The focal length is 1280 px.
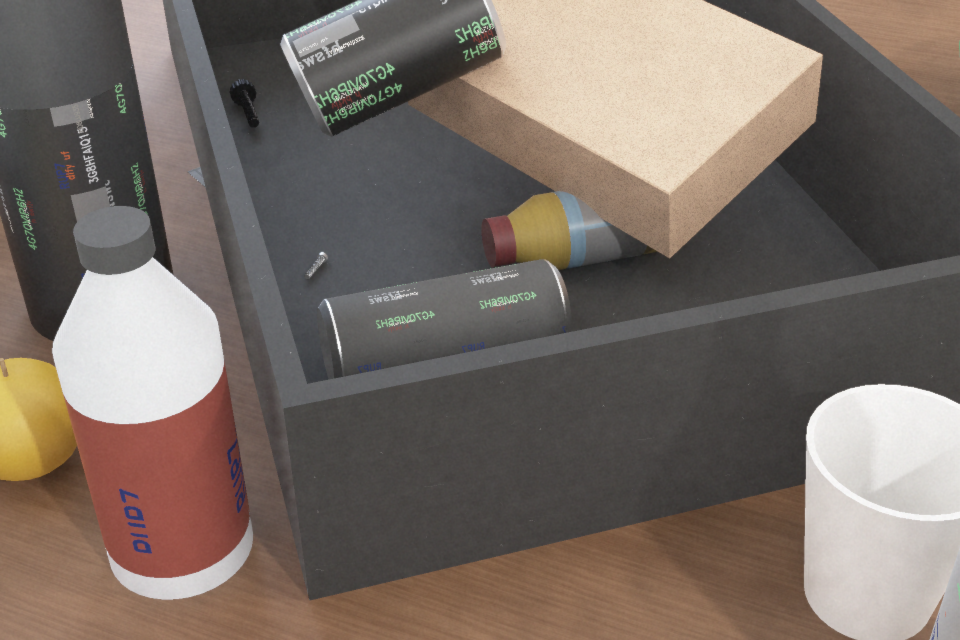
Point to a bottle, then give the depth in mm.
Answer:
(151,414), 529 mm

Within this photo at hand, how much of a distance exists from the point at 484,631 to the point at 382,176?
395 millimetres

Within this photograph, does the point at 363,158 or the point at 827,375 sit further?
the point at 363,158

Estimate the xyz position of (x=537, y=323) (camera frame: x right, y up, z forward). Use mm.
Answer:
(31, -2, 697)

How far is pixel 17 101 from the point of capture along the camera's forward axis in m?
0.65

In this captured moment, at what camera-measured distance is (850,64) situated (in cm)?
78.4

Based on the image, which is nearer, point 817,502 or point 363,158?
point 817,502

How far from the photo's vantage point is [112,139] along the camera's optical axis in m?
0.68

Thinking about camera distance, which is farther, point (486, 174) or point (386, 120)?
point (386, 120)

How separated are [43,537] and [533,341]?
267 mm

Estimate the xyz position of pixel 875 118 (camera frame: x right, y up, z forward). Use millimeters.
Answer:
(237, 121, 768)

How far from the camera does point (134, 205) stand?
71.2 cm

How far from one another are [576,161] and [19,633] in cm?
39.2

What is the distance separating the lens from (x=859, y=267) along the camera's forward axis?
0.80 meters

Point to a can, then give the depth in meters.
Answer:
(442, 317), 0.685 meters

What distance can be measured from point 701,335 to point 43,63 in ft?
1.15

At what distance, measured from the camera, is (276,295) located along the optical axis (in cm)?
58.3

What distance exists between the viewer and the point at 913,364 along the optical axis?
62.3cm

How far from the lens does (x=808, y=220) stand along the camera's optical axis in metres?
0.84
